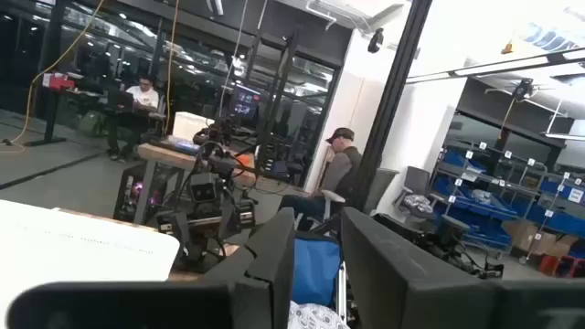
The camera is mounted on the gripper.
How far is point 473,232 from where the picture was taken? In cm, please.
472.8 cm

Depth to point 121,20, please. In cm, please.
381.5 cm

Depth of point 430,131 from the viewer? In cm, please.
434.4 cm

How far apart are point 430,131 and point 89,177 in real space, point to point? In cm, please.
439.4 cm

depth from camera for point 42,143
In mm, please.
3627 mm

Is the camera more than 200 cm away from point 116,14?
yep

